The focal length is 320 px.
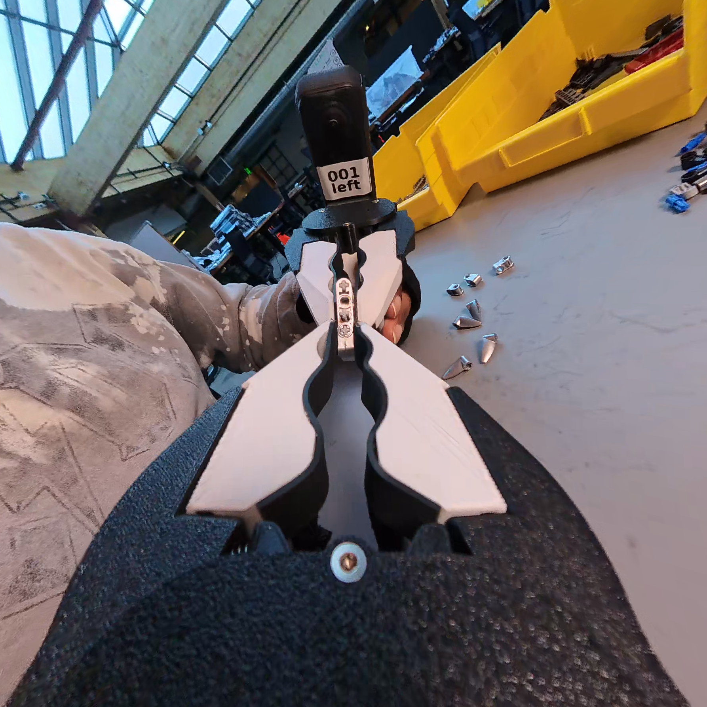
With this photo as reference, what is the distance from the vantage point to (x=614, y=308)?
0.181 m

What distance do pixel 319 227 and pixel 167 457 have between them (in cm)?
19.9

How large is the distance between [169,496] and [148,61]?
5873 millimetres

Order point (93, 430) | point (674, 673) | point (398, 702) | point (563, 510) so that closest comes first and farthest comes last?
point (398, 702) → point (563, 510) → point (674, 673) → point (93, 430)

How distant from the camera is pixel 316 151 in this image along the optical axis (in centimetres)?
23.0

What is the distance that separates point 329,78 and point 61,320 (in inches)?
10.58

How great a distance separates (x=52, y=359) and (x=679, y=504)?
1.182 ft

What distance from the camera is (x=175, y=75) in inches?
159.03

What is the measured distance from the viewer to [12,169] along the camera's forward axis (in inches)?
178.27

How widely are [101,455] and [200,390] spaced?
0.364 ft

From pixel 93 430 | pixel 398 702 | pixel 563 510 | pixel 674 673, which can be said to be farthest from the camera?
pixel 93 430

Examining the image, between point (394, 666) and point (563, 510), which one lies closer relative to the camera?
point (394, 666)

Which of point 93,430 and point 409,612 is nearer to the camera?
point 409,612

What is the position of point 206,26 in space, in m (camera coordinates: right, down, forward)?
(-1.743, -3.867, 3.820)

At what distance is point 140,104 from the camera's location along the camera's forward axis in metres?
4.170

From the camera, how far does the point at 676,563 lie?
103 millimetres

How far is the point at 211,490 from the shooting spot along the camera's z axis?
6.6 cm

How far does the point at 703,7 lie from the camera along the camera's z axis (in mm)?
213

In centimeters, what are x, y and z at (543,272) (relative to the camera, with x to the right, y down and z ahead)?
(14.0, -6.0, 23.9)

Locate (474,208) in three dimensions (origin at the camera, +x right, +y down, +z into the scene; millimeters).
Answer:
(149, -179, 400)

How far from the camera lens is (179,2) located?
145.89 inches

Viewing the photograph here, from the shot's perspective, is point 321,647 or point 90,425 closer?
point 321,647

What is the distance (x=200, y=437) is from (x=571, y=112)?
37.0 cm
